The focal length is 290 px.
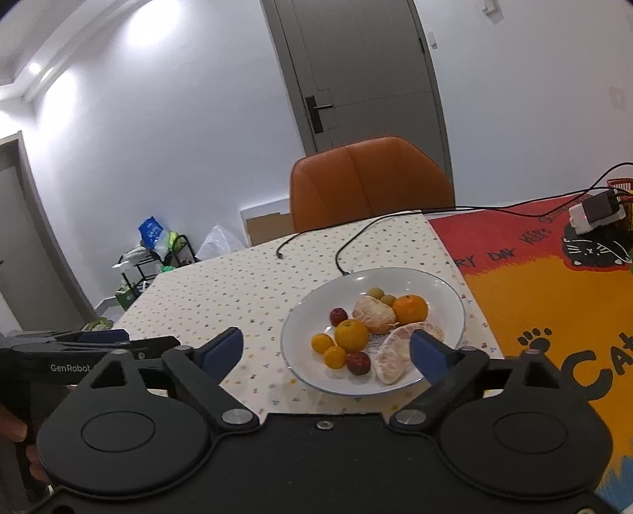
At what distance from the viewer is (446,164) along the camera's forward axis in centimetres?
170.3

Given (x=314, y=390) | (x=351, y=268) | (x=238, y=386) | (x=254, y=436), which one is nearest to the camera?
(x=254, y=436)

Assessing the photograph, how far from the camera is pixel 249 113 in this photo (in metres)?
1.62

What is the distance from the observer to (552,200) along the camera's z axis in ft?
1.71

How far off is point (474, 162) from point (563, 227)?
3.517ft

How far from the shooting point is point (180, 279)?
2.157 feet

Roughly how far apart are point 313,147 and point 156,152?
111.3 cm

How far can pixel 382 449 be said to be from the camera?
48 millimetres

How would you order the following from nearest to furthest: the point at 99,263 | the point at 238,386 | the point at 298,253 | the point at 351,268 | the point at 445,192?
the point at 238,386, the point at 351,268, the point at 298,253, the point at 445,192, the point at 99,263

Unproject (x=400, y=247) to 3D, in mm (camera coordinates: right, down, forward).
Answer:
(135, -27, 524)

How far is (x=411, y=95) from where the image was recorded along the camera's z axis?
1.52m

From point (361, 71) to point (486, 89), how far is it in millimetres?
802

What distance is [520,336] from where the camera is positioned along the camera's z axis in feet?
0.91

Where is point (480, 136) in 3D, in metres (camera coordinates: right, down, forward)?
(0.746, -0.608, 1.193)

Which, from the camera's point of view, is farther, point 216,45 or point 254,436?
point 216,45

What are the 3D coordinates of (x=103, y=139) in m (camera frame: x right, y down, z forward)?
(-1.702, -0.936, 1.638)

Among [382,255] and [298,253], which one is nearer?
[382,255]

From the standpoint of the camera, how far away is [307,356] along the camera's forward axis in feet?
1.06

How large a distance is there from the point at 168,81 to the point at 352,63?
119.9cm

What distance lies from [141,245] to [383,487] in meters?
2.39

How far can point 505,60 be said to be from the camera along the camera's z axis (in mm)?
724

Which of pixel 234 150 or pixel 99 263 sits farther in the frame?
pixel 99 263

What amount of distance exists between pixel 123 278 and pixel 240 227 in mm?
1108
